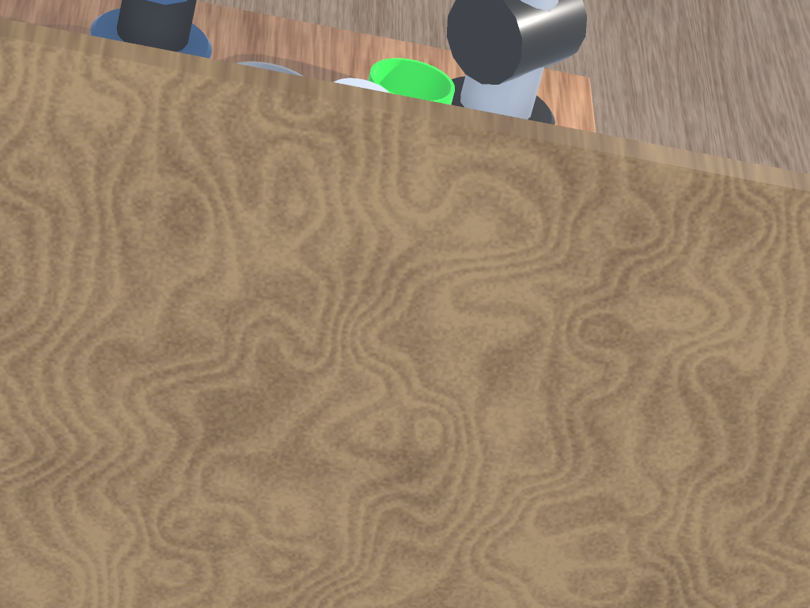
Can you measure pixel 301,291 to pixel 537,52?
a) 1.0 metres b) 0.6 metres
a
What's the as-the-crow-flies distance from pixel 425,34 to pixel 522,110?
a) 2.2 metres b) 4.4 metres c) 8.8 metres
a
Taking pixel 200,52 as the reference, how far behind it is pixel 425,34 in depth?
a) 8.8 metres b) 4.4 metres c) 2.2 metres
c
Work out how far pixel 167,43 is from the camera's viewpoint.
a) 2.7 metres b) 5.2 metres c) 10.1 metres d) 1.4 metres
a
